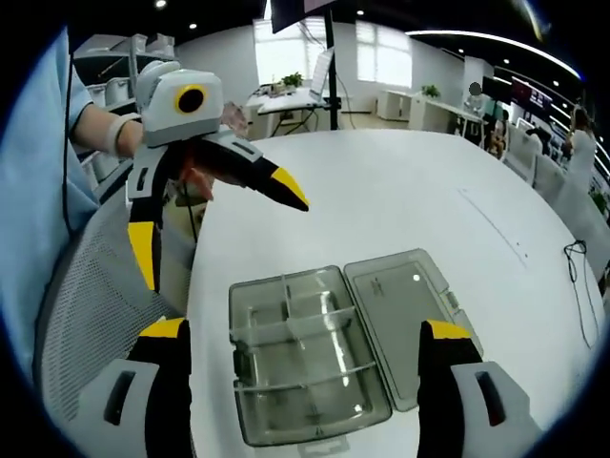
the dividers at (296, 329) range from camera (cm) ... 18
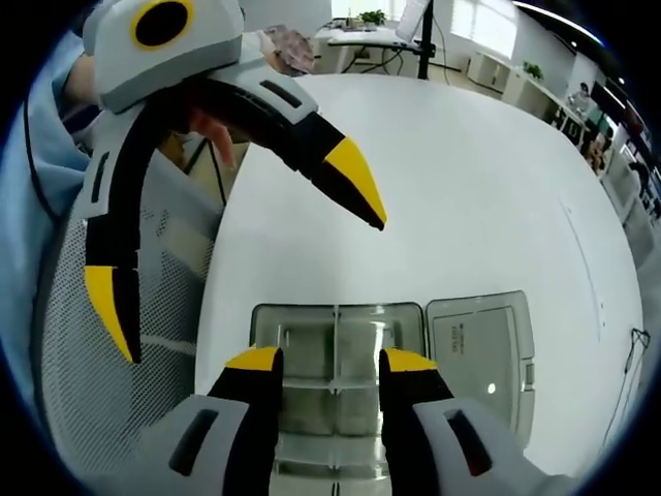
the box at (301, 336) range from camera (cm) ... 17
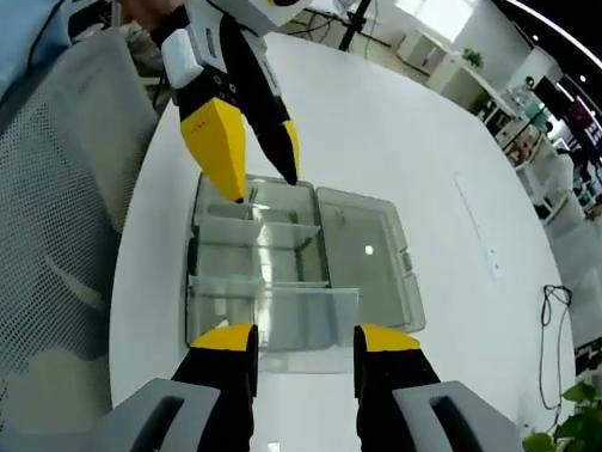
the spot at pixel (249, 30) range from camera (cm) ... 15
